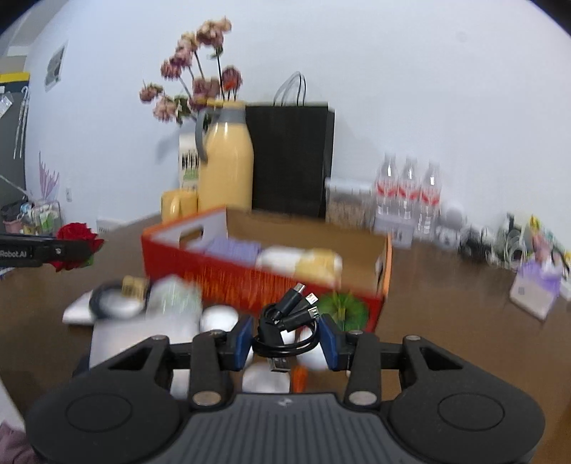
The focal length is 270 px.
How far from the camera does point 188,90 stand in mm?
787

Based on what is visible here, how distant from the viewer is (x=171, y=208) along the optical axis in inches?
21.75

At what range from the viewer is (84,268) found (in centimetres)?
36.9

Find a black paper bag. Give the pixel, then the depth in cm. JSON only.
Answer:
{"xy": [291, 161], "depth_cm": 65.8}

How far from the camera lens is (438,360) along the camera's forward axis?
75 millimetres

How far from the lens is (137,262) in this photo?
0.411 meters

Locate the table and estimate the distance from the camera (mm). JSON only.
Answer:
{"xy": [446, 303], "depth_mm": 362}

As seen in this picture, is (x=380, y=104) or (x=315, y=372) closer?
(x=315, y=372)

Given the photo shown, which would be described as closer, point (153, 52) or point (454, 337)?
point (454, 337)

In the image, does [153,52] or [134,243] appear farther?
[153,52]

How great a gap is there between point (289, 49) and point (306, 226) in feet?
1.999

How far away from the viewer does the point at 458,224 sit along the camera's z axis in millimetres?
603

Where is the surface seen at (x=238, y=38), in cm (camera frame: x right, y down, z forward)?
(-16.2, -74.2, 66.0)

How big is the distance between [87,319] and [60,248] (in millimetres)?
136

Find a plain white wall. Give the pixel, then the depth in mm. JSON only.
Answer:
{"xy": [410, 79], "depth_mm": 559}

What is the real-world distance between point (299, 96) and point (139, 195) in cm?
79.4

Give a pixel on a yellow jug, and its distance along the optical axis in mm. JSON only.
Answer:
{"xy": [224, 164], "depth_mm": 575}

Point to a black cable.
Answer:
(286, 325)

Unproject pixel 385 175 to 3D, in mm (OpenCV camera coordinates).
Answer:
(273, -225, 671)

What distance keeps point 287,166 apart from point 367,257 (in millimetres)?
348

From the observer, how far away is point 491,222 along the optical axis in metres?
0.612

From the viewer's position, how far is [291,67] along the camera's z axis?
0.656m
